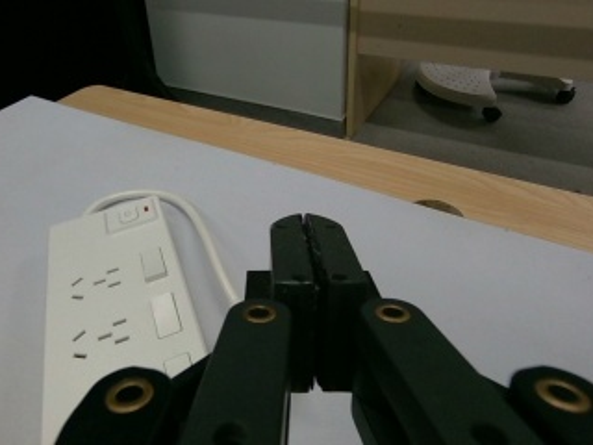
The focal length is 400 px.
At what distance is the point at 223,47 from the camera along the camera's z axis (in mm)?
1509

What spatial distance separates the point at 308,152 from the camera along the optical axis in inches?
17.02

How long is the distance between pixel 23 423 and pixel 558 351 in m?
0.299

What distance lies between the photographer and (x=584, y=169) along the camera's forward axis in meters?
1.328

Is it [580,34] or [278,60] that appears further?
[278,60]

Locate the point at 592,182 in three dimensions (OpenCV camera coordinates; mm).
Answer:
(892, -121, 1279)

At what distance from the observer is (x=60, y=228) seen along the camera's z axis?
29.1 centimetres

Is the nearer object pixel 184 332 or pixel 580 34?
pixel 184 332

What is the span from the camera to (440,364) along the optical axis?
60mm

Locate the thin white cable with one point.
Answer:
(204, 230)

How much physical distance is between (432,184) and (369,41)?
1.085 meters

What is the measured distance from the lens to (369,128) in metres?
1.584

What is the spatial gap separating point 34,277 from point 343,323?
0.970ft

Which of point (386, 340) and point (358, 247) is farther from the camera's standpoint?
point (358, 247)

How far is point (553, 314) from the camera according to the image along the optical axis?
0.826 ft

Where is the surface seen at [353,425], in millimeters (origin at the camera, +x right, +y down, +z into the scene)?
(28, 103, 207)

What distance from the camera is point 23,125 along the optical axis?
478 mm

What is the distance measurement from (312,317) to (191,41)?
5.563 feet
